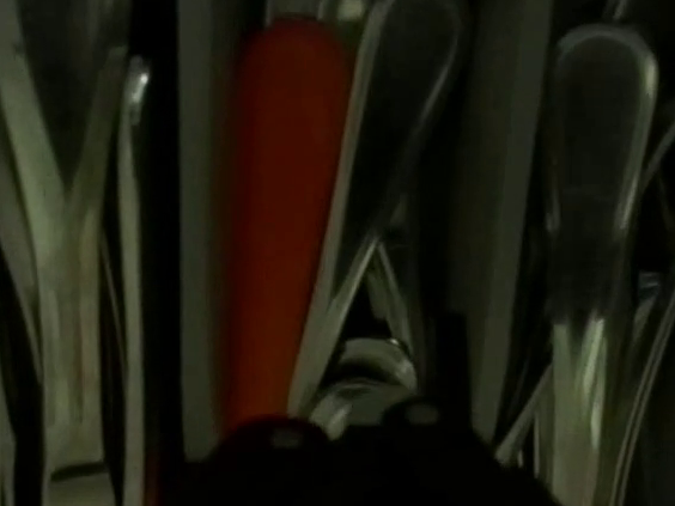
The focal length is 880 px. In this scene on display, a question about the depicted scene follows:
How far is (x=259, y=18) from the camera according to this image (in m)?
0.19

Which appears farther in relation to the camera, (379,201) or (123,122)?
(379,201)

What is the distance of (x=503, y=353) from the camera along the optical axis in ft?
0.62

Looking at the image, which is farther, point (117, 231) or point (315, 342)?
point (315, 342)

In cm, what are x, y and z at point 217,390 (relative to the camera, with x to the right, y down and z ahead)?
(-2.5, 2.9, 19.0)

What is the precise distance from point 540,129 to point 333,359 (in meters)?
0.07

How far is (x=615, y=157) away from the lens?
0.17m

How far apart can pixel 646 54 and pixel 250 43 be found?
7.9 cm

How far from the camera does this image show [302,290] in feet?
0.63

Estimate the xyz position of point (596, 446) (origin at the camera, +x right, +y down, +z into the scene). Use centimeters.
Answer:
(6.5, 4.9, 21.4)

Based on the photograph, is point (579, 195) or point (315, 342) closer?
point (579, 195)

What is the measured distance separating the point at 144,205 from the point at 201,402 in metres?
0.04

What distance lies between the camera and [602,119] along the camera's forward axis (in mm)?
172

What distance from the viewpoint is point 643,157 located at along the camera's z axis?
0.18 m

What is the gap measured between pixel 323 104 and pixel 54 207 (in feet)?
0.18

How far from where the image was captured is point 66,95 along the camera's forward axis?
16.6 centimetres

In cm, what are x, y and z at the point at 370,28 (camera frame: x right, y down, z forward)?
(0.7, -4.7, 18.4)

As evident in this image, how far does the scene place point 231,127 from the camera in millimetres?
177

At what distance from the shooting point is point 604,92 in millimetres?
170

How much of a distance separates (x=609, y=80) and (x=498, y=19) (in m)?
0.03
